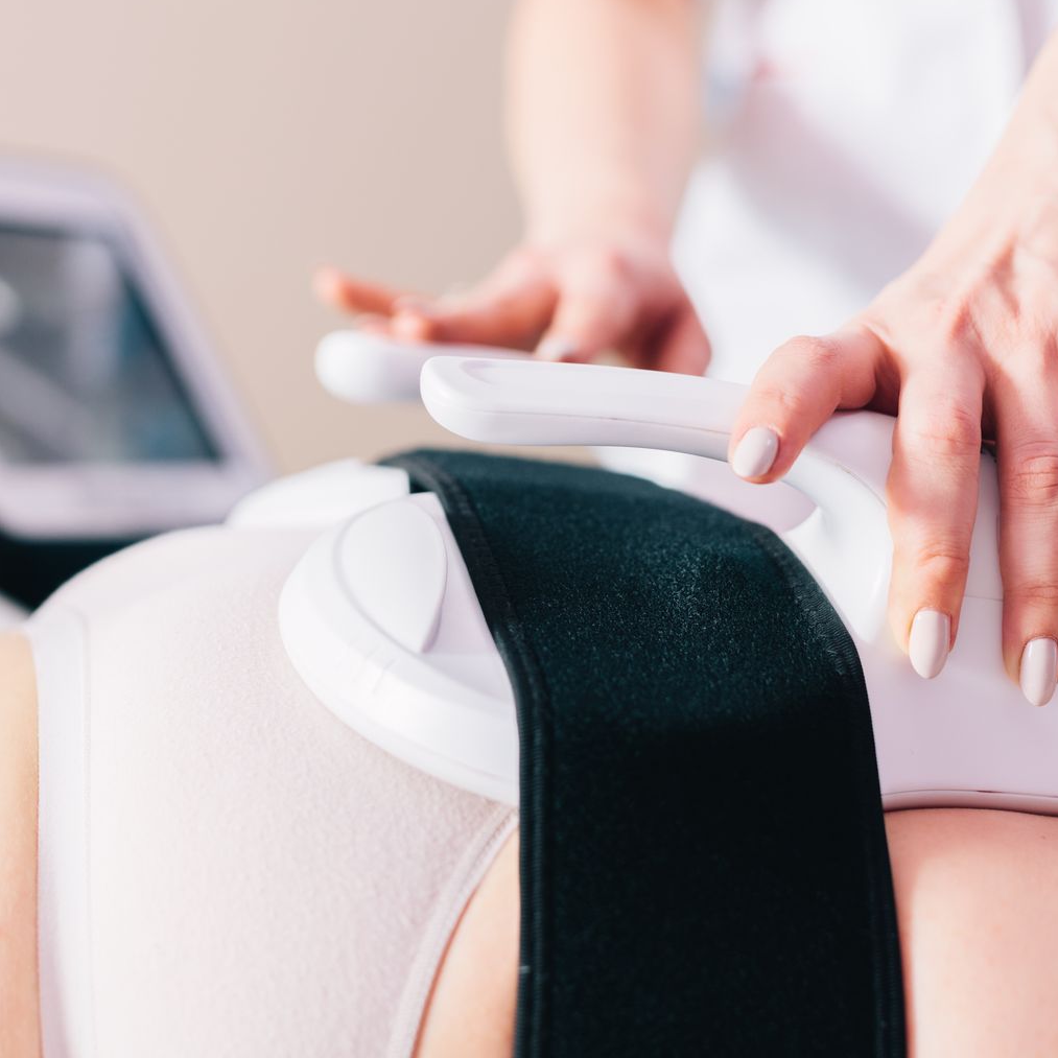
Question: distance from camera to the point at 773,708?
Answer: Close to 70.1 centimetres.

Question: Find the distance between the white handle grip at pixel 639,417 and the camera.
Answer: Around 71.8 centimetres.

Question: How far into the scene is the point at 546,553, counting from the camera?
Answer: Around 75.8 centimetres.

Question: Report the depth value at the point at 279,647.
Answer: Around 74.3 centimetres.

Question: Could you check if the point at 893,794 is closer to the camera than 120 centimetres? (yes/no)
Answer: yes

